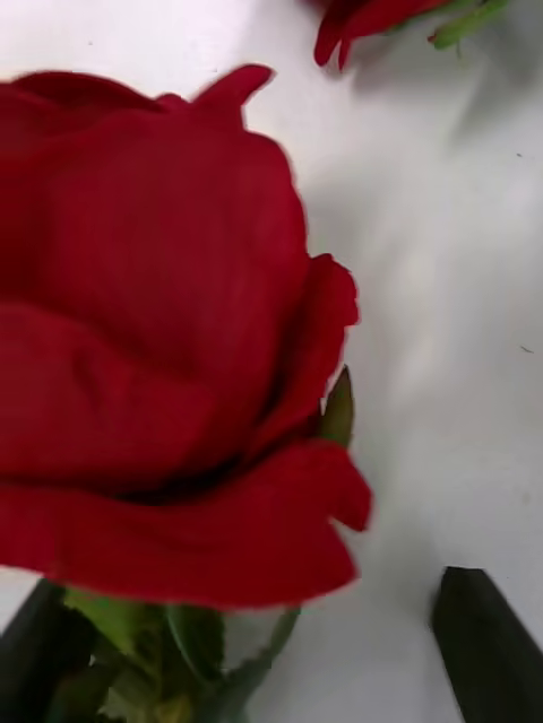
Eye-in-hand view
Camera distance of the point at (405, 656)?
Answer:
About 0.107 m from the camera.
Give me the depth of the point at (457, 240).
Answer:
Roughly 0.116 m from the viewpoint.
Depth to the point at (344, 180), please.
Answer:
Maybe 0.117 m.
